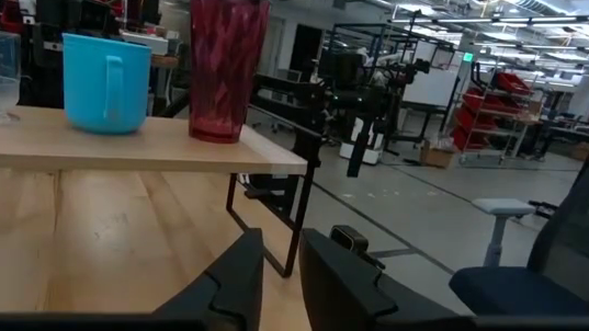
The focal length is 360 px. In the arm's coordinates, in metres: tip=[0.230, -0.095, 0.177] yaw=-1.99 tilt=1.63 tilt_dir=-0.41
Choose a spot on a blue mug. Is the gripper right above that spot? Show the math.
Blue mug: pixel (106, 64)
Going straight down, the gripper lands: below the picture
Gap right in the picture ≈ -0.158 m
Gap up in the picture ≈ 0.249 m
Picture right, in the arm's axes = (cos(yaw), sin(yaw)) = (cos(-1.99), sin(-1.99)) = (-0.407, -0.913)
Picture up, in the arm's axes = (-sin(yaw), cos(yaw)) = (0.913, -0.407)
Move = gap right × picture right + gap up × picture up = -0.158 × (-0.407, -0.913) + 0.249 × (0.913, -0.407) = (0.292, 0.043) m
Target = tip + move = (0.230, -0.095) + (0.292, 0.043) = (0.522, -0.052) m
Distance to move = √(0.292² + 0.043²) = 0.295 m
Lined up (within 0.02 m)? 0.295 ≥ 0.02, so no
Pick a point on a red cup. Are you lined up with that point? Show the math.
Red cup: pixel (228, 11)
Going straight down, the gripper lands: below the picture
Gap right in the picture ≈ -0.057 m
Gap up in the picture ≈ 0.295 m
Picture right, in the arm's axes = (cos(yaw), sin(yaw)) = (cos(-1.99), sin(-1.99)) = (-0.407, -0.913)
Picture up, in the arm's axes = (-sin(yaw), cos(yaw)) = (0.913, -0.407)
Move = gap right × picture right + gap up × picture up = -0.057 × (-0.407, -0.913) + 0.295 × (0.913, -0.407) = (0.293, -0.068) m
Target = tip + move = (0.230, -0.095) + (0.293, -0.068) = (0.523, -0.163) m
Distance to move = √(0.293² + (-0.068)²) = 0.301 m
Lined up (within 0.02 m)? 0.301 ≥ 0.02, so no
